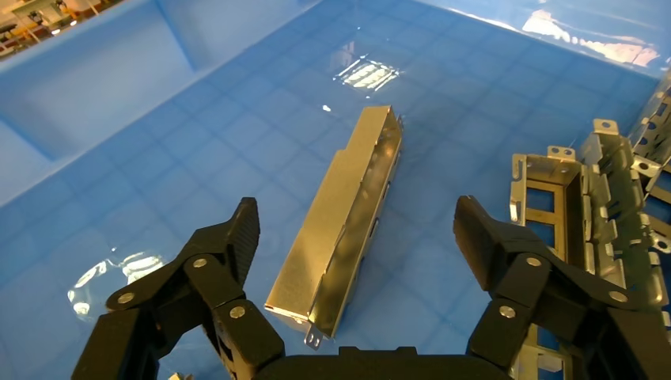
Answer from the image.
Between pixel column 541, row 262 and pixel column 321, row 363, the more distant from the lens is pixel column 541, row 262.
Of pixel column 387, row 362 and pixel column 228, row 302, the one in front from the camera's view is pixel column 387, row 362.
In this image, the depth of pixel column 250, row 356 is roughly 0.076 m.
